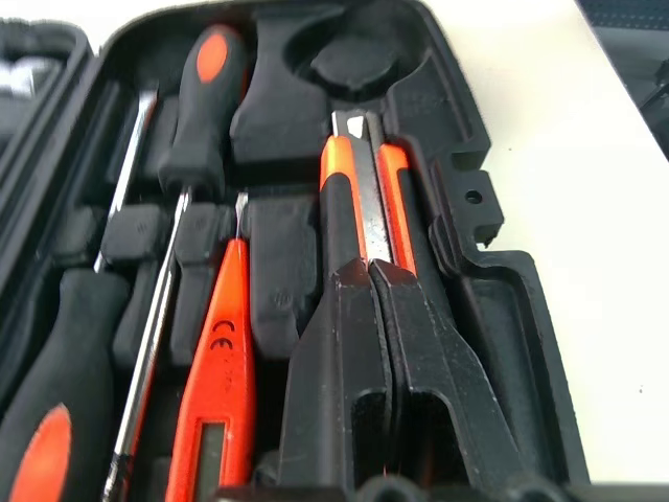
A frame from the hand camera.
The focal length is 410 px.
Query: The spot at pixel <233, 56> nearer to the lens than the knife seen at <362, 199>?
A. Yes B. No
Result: B.
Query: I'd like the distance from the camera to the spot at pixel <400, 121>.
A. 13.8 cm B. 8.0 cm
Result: A.
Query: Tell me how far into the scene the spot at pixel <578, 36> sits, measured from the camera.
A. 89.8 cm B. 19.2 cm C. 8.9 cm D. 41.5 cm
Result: B.
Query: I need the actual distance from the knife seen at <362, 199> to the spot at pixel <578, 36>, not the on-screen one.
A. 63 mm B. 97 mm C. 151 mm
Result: C.
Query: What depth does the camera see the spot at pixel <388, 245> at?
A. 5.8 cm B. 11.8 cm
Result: B.
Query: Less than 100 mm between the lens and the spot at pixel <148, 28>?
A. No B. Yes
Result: A.
